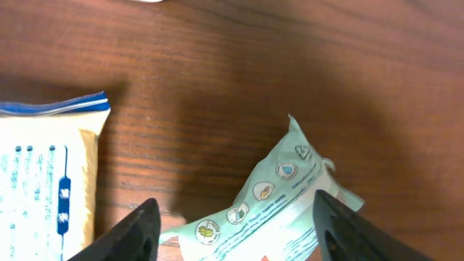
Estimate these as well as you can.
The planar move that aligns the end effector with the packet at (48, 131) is 0.091 m left and 0.021 m up.
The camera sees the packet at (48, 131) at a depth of 0.117 m.
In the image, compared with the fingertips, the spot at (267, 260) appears lower.
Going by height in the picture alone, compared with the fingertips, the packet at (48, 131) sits higher.
